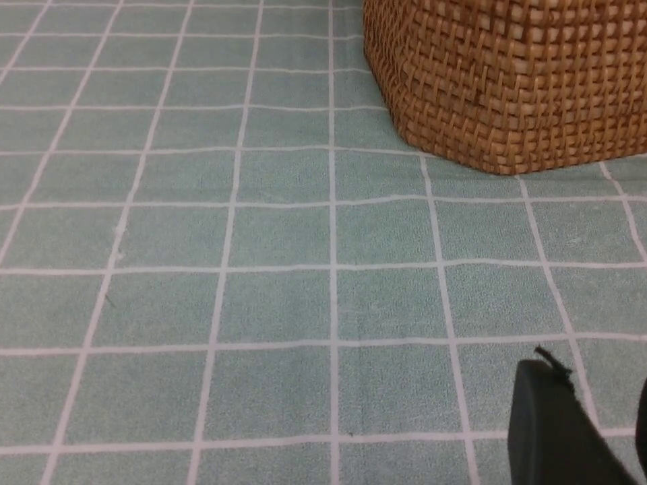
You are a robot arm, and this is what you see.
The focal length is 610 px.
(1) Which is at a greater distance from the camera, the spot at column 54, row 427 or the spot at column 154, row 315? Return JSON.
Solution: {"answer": "spot at column 154, row 315"}
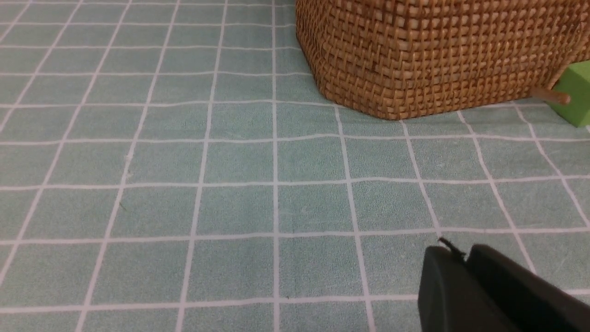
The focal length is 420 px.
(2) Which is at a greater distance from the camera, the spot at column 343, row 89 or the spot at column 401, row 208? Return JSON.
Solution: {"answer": "spot at column 343, row 89"}
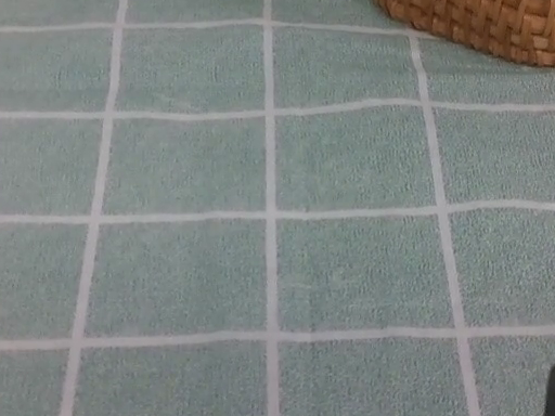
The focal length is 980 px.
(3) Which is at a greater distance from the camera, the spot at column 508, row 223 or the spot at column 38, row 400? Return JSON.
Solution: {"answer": "spot at column 508, row 223"}
